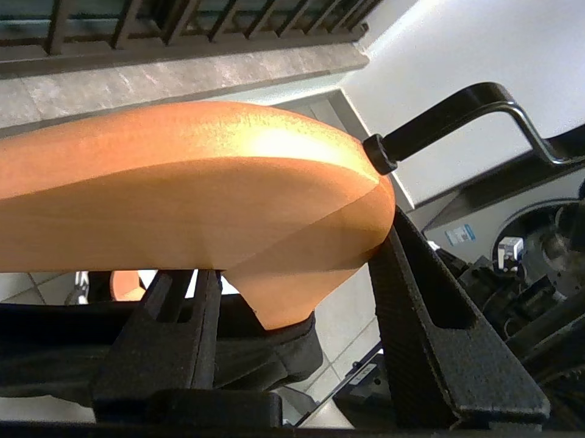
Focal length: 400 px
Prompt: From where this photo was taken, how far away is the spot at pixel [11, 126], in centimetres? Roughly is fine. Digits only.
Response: 69

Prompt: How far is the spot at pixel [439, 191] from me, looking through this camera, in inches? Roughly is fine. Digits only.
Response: 62

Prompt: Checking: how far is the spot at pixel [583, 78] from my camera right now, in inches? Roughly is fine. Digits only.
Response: 45

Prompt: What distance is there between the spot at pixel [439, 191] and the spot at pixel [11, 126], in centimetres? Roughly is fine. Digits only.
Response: 139

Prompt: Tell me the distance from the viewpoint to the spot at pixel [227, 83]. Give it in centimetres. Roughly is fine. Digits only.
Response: 109

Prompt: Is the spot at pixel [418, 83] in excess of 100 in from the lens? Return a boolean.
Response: false

